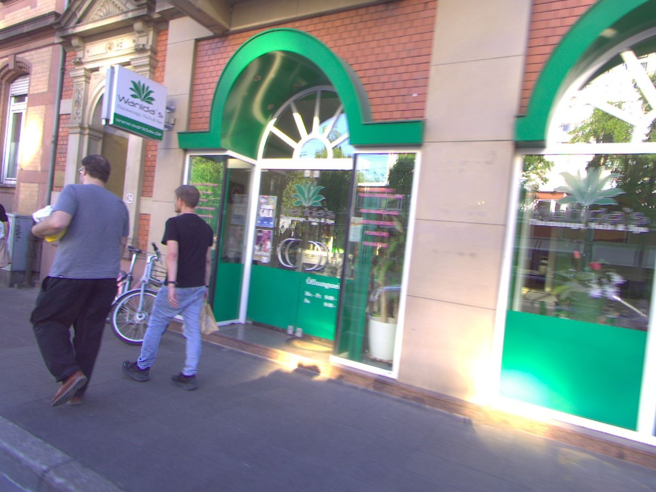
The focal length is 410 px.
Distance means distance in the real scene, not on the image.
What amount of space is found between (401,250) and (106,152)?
592 cm

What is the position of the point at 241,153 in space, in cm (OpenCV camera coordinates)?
(-116, -120, 558)

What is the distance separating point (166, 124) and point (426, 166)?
12.8ft

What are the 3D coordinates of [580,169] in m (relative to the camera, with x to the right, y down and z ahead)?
(2.16, -0.63, 3.40)

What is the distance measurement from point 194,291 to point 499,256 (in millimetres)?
2723

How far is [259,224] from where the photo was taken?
19.3ft

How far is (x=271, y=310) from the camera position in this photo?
5.60m

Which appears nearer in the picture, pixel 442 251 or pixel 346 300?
pixel 442 251

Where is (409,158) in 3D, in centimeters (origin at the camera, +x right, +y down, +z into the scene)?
(89, -91, 440)

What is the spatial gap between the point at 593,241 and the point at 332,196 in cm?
601

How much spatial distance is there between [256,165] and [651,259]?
8.07 meters

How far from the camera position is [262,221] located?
582 cm

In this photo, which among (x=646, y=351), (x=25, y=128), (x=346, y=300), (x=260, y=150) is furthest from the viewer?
(x=25, y=128)

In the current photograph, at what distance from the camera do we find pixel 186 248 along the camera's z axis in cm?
363

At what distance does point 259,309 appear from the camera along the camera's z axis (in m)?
5.71

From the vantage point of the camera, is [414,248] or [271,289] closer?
[414,248]

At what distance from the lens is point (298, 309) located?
5.40 meters

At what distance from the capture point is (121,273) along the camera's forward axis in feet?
10.8

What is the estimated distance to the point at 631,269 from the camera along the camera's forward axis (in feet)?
29.5

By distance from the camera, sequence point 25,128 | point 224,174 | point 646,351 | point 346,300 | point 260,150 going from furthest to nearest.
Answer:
1. point 25,128
2. point 260,150
3. point 224,174
4. point 346,300
5. point 646,351

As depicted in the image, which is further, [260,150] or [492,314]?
[260,150]

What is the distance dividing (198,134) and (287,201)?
4146 millimetres

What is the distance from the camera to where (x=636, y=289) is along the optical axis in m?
8.88
